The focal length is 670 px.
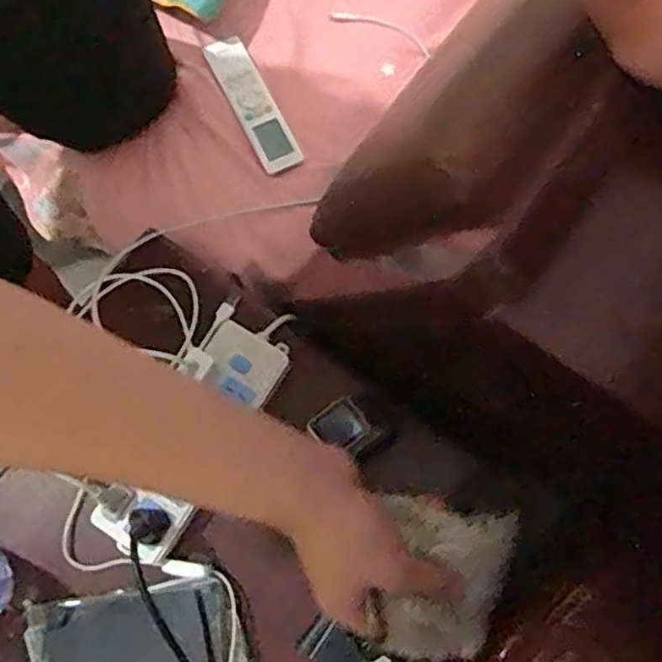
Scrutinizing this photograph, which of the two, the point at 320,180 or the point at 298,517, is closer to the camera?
the point at 298,517

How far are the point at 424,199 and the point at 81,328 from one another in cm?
29.2

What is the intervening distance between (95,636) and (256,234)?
0.43 metres

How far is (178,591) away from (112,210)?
17.59 inches

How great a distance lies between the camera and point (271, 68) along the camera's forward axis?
844 millimetres

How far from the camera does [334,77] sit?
0.84 meters

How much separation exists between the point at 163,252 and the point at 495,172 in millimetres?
336

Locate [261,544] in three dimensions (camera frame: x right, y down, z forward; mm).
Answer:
(-61, 189, 594)

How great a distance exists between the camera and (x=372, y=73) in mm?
831

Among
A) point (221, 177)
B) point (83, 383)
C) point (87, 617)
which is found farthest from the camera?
point (221, 177)

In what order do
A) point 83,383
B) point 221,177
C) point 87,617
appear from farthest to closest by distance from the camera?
point 221,177, point 87,617, point 83,383

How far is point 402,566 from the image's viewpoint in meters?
0.38

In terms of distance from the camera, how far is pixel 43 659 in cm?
55.2

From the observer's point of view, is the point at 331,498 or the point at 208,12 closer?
the point at 331,498

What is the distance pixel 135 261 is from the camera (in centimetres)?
65.8

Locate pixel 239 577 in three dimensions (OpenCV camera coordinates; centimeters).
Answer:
(-7.8, 21.1, 57.6)

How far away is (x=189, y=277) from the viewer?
0.65 meters

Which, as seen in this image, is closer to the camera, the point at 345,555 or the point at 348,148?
the point at 345,555

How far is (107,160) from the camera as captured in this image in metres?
0.81

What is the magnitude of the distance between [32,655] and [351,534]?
35.9 cm

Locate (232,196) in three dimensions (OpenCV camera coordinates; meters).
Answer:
(-0.112, -0.153, 0.768)

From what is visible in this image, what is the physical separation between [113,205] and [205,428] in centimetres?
51.1

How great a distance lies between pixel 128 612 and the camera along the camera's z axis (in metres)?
0.58
